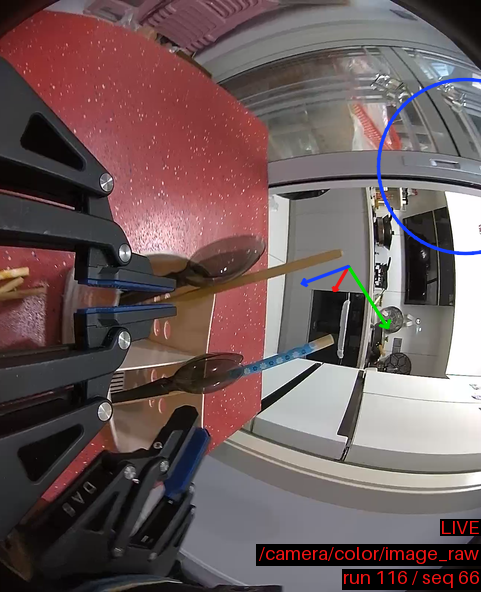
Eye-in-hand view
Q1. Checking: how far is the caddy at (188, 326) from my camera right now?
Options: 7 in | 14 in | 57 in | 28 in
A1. 7 in

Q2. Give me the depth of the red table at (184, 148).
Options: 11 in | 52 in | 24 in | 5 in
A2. 11 in

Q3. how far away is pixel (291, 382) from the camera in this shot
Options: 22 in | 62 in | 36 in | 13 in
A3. 36 in

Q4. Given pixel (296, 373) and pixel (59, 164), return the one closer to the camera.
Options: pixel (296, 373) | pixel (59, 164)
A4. pixel (59, 164)

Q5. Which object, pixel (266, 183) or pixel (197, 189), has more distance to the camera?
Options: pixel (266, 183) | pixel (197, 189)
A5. pixel (266, 183)

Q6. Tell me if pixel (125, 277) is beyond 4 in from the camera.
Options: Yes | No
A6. No

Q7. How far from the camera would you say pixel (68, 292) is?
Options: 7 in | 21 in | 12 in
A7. 7 in

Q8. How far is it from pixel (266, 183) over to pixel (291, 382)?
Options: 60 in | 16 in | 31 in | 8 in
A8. 31 in

